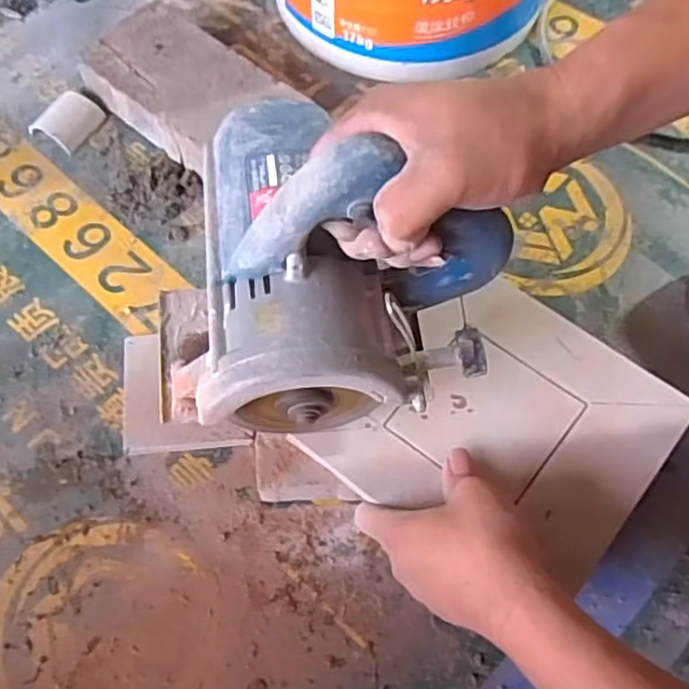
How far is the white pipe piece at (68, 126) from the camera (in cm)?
61.6
